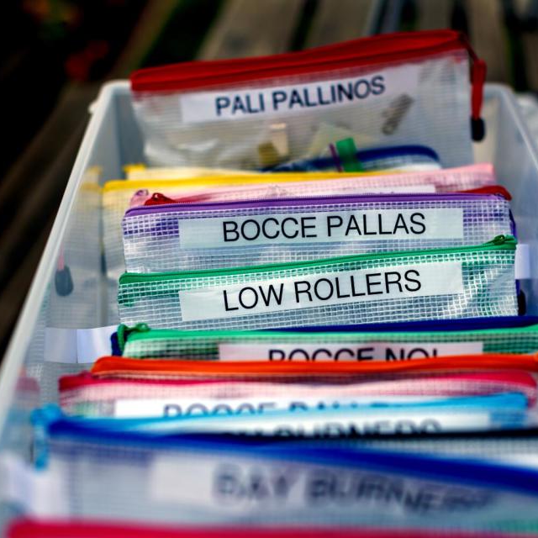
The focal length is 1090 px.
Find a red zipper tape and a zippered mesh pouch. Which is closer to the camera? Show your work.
Red zipper tape: pixel (319, 65), depth ≈ 68.8 cm
Zippered mesh pouch: pixel (329, 416), depth ≈ 50.4 cm
Comparison: 50.4 < 68.8
Closer to the camera: zippered mesh pouch
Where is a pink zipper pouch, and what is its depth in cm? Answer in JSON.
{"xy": [274, 394], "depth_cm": 52.6}
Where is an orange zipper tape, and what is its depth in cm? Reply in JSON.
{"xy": [344, 368], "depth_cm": 53.5}
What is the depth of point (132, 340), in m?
0.563
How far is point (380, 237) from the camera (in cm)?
61.2
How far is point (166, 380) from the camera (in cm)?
53.9
